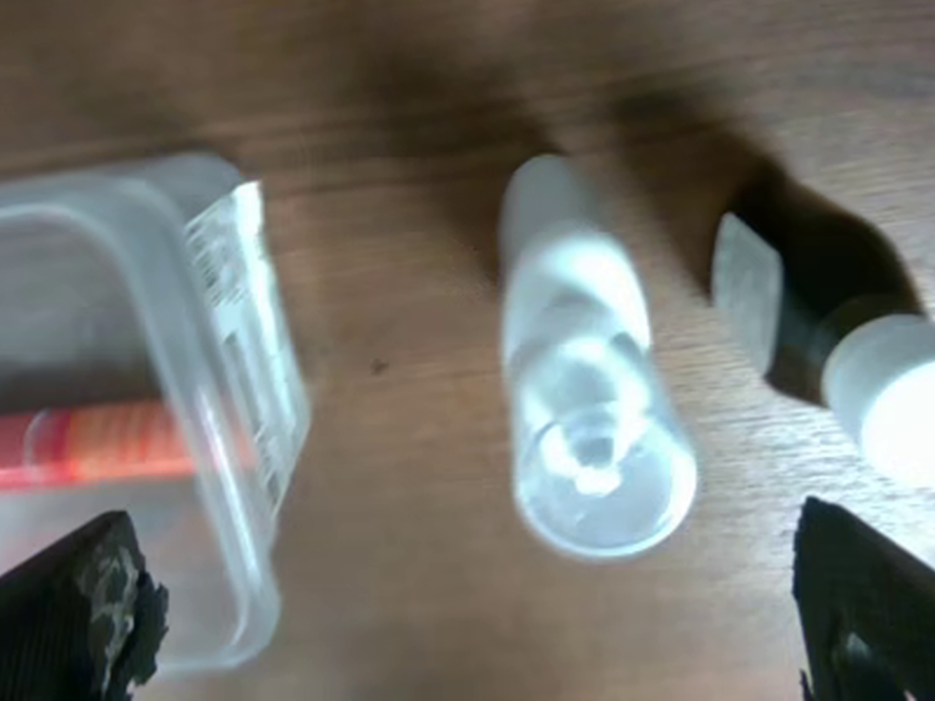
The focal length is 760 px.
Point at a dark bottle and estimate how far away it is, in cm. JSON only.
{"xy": [811, 289], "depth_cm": 18.0}
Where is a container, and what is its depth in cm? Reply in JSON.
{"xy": [73, 289], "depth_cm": 27.4}
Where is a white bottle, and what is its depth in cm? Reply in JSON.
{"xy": [603, 456], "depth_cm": 12.6}
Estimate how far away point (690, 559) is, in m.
0.295
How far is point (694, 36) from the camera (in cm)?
23.1
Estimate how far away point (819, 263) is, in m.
0.184
